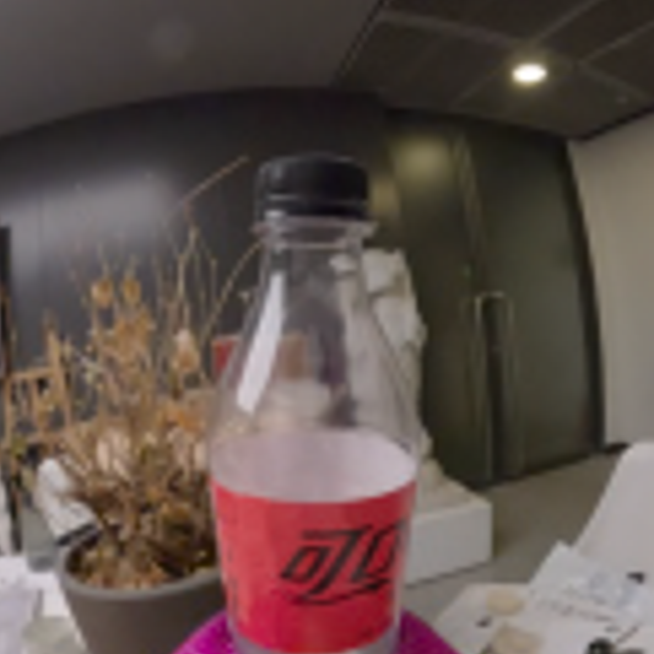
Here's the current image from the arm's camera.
Q1. Relative to the camera, is the dark wall panel at (35, 256) farther off than the spot at (321, 364)?
A1. Yes.

Q2. What is the distance between the spot at (510, 402) and the dark wall panel at (35, 256), measured point to point in centimetres?
A2. ~314 cm.

Q3. For this photo, is the spot at (45, 559) or the dark cap at (316, 191) closer to the camera?
A3. The dark cap at (316, 191).

Q4. Could you estimate how far the spot at (456, 543) is from the camera in centimetres?
A4. ~189 cm.

Q5. How do the spot at (251, 272) and the spot at (510, 402) compare, which is closer to the camera?
A5. The spot at (251, 272).

Q6. Checking: how far is the spot at (537, 235) from the dark cap at (316, 191) in centimetres?
A6. ~360 cm.

